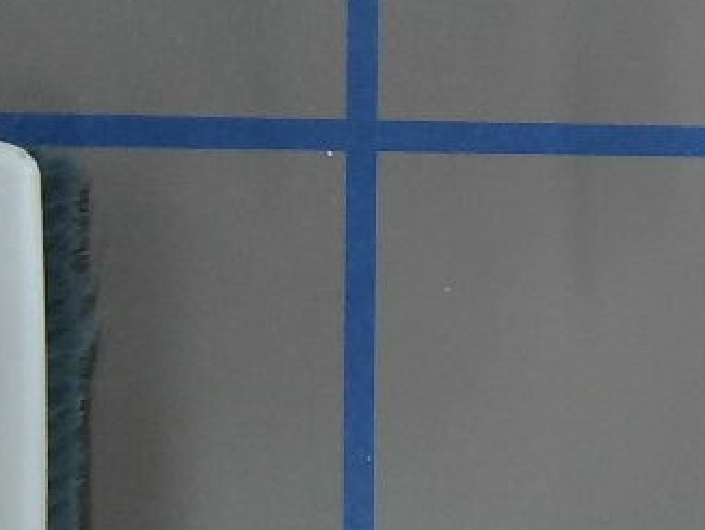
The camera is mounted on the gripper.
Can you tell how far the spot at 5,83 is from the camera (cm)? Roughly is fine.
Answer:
32 cm
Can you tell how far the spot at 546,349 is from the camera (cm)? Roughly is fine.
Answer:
32 cm
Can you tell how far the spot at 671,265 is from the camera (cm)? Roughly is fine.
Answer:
32 cm
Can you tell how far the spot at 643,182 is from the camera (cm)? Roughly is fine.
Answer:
32 cm
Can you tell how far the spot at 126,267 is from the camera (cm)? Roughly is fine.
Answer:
32 cm
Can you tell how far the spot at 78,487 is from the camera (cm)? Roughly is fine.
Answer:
32 cm
